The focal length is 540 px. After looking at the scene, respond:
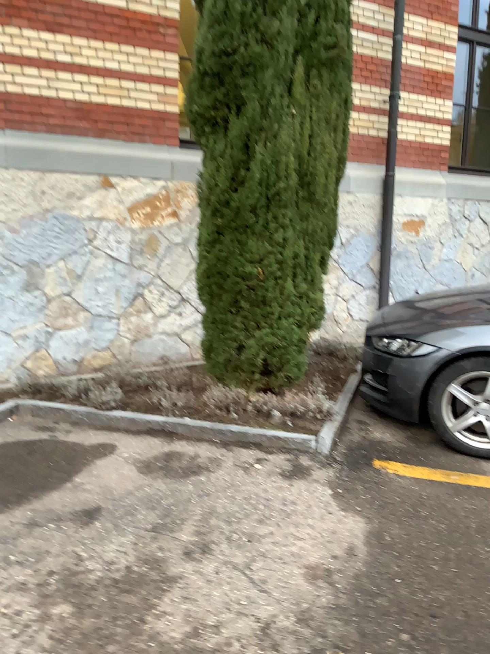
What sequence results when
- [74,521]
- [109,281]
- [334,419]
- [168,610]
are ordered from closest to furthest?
[168,610]
[74,521]
[334,419]
[109,281]

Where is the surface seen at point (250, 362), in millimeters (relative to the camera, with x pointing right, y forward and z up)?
(41, 3686, -291)

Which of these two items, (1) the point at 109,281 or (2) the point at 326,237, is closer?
(2) the point at 326,237

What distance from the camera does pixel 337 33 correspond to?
133 inches

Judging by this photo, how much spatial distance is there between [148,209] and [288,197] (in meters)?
1.75

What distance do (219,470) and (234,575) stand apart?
3.01 feet

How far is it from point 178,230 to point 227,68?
72.3 inches

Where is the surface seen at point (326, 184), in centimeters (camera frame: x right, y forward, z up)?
(55, 362, 90)

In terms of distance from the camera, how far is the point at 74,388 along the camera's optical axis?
4.02 meters

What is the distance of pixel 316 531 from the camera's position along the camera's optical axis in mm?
2457

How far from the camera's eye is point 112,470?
9.91ft

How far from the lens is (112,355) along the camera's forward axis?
15.6ft

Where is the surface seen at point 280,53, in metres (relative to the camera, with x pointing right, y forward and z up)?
(0.22, 3.32, 1.62)

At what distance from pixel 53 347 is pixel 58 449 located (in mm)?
1489

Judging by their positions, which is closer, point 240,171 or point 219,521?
point 219,521

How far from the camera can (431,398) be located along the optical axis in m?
3.36

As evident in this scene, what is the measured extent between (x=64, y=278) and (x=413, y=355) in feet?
9.33

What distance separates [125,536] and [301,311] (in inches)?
72.7

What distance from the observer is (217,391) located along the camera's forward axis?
381 centimetres

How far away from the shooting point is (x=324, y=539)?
7.87 ft

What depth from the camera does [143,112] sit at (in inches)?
184

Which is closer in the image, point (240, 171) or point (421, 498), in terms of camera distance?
point (421, 498)

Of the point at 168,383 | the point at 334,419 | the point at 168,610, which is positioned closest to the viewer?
the point at 168,610
